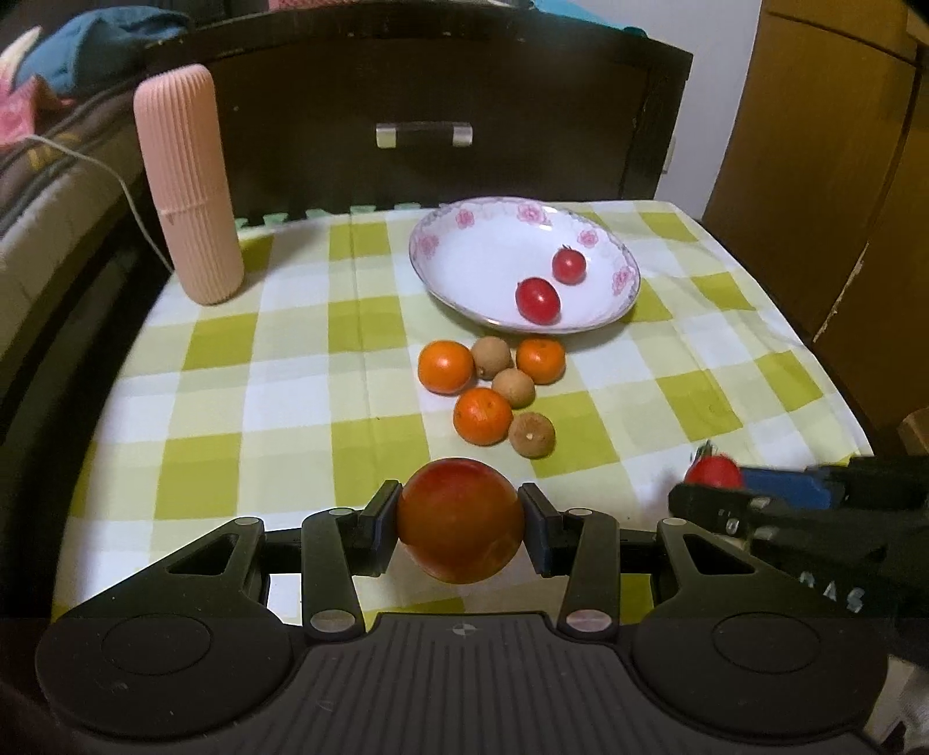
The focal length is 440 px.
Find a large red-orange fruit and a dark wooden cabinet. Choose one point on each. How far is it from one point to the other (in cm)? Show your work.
Large red-orange fruit: pixel (460, 520), depth ≈ 11.8 cm
Dark wooden cabinet: pixel (424, 117), depth ≈ 34.1 cm
Difference across the image ≈ 29.1 cm
Depth difference = 34.1 - 11.8 = 22.3 cm
Straight-line distance = sqrt(difference across the image^2 + depth difference^2) = sqrt(29.1^2 + 22.3^2) = 36.7 cm
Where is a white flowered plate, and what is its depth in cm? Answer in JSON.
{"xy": [465, 256], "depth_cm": 34.4}
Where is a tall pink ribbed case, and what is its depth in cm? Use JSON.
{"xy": [186, 186], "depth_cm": 21.8}
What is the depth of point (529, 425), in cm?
23.1
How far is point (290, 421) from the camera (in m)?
0.24
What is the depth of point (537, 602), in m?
0.19
